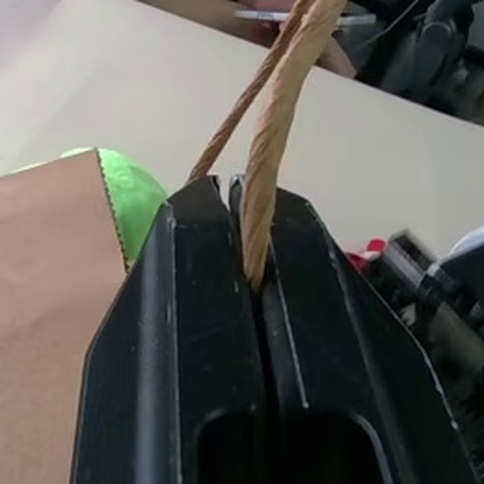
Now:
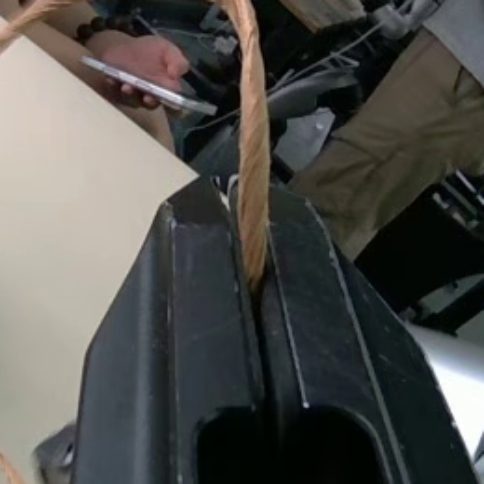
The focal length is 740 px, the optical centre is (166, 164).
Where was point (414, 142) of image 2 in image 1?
out of view
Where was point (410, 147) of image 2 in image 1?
out of view
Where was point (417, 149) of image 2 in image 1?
out of view
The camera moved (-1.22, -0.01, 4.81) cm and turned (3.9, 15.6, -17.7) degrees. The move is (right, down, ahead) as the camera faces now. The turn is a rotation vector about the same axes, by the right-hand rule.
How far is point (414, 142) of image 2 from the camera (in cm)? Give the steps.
Match in image 1: out of view, so can't triangulate
Depth ≈ 138.2 cm
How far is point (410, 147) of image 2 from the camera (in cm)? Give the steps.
Match in image 1: out of view, so can't triangulate
Depth ≈ 138.7 cm
